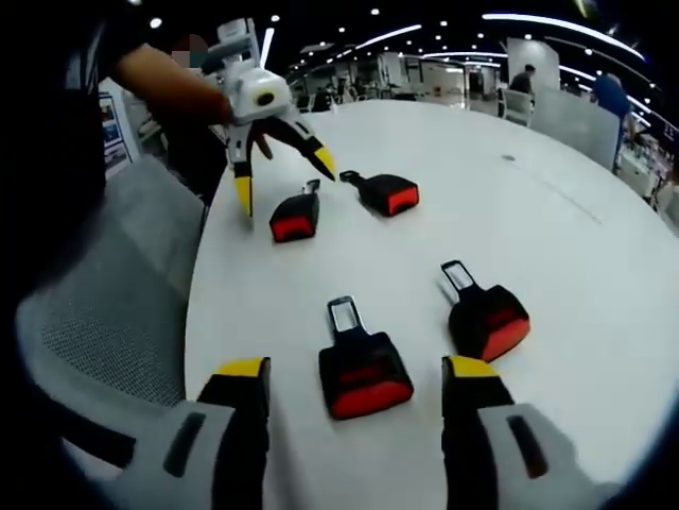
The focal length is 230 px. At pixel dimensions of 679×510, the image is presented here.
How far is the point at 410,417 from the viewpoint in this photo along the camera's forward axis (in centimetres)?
10.8

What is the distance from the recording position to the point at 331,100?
3.622ft

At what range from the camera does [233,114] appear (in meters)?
0.205

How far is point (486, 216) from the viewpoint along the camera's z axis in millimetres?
227

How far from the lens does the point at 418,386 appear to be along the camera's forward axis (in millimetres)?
122

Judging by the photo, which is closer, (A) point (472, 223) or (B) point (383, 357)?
(B) point (383, 357)

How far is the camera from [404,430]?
103 millimetres

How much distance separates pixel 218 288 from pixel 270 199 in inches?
7.24

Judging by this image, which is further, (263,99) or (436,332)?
(263,99)

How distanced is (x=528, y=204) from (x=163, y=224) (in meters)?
0.530

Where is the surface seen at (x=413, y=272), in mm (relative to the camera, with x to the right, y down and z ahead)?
(58, 11, 189)

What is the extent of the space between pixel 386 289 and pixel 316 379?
0.297ft

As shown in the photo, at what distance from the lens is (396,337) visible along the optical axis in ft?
0.493

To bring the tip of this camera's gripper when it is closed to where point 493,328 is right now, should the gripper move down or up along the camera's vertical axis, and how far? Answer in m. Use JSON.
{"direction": "up", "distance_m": 0.022}

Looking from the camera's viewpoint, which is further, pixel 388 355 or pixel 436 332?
pixel 436 332

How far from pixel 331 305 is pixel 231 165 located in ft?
0.722

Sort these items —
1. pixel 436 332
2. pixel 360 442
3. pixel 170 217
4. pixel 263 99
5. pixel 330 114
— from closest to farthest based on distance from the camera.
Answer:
pixel 360 442 < pixel 436 332 < pixel 263 99 < pixel 170 217 < pixel 330 114

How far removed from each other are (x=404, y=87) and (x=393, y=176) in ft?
19.097

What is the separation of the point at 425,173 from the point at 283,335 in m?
0.307

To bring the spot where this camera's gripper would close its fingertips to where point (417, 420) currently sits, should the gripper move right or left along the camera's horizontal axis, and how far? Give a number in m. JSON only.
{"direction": "right", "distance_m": 0.039}

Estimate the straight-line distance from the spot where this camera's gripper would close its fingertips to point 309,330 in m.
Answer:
0.053

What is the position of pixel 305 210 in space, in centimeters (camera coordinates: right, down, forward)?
(-4.5, -5.3, 23.4)

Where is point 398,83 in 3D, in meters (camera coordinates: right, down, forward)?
(1.256, -4.328, 4.116)

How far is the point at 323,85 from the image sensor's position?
447.5 cm

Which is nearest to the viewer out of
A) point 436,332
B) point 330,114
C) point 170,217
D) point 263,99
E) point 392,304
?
point 436,332

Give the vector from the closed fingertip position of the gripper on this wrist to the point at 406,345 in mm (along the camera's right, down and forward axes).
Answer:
(38, -2, 18)

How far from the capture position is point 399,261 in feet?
0.660
